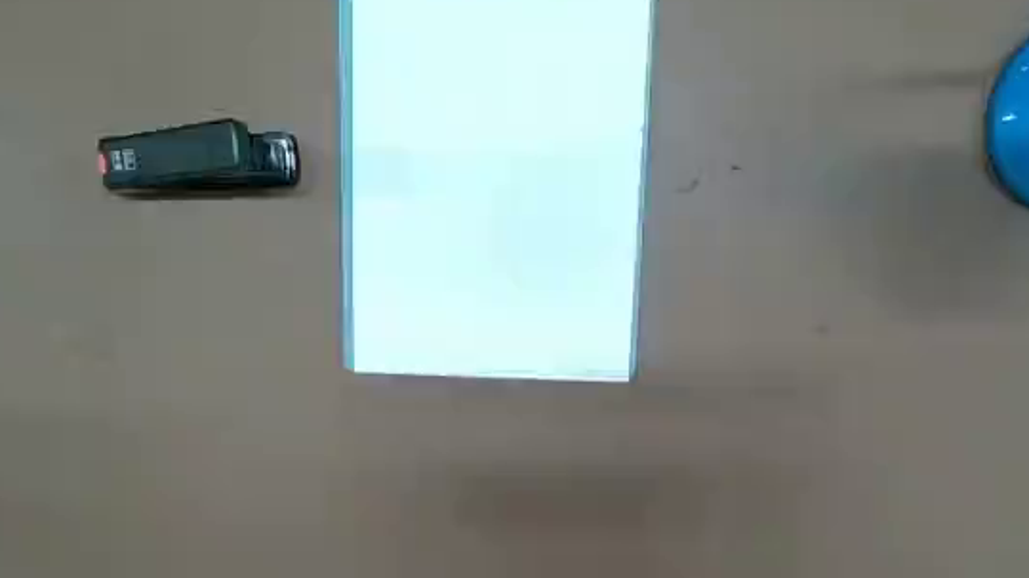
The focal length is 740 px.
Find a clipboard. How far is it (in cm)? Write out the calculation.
Location: (496, 54)
Edges: (341, 150), (646, 159)
Size in pixels = sqrt((646 - 341)^2 + (159 - 150)^2) = 305 px
True size ≈ 22.1 cm
Distance = focal length * true size / size in pixels = 740 * 22.1 / 305 = 53.6 cm
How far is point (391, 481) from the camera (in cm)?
58.3
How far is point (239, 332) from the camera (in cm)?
56.4
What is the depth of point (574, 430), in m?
0.571
